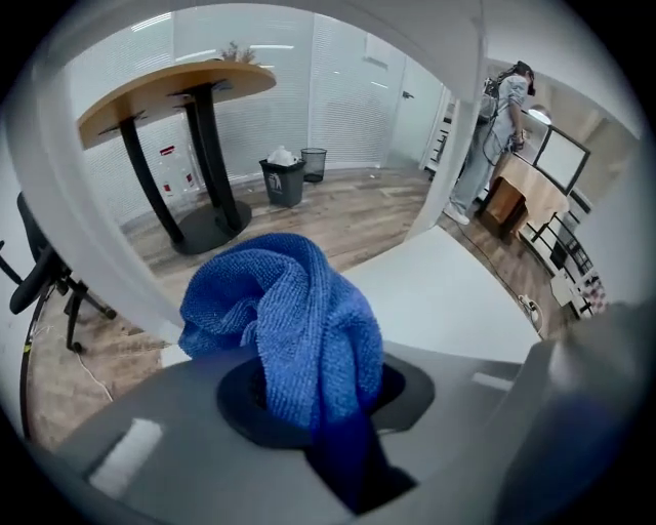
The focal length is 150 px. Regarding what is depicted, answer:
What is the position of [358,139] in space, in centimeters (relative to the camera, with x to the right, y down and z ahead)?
(38.8, -134.8, 146.1)

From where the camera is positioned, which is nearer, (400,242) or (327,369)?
(327,369)

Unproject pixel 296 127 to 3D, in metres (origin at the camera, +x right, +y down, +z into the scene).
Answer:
(-0.241, -1.192, 1.132)

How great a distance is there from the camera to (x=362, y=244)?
0.82 m

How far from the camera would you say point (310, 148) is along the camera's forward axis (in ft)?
4.00

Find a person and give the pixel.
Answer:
(502, 123)

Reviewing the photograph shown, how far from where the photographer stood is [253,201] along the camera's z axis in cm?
105.9

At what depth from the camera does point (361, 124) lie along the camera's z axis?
132.8cm

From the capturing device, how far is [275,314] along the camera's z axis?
7.2cm

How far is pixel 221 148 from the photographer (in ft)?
3.23

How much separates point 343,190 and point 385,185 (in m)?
0.53

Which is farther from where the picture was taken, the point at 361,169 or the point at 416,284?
the point at 361,169

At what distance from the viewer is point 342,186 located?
1.30 metres

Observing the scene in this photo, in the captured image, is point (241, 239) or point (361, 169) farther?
point (361, 169)

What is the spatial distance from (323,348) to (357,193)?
1.33 meters

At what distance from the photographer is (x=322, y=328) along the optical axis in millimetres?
71

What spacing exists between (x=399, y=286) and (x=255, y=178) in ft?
5.31

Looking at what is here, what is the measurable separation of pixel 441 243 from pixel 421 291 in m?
0.12
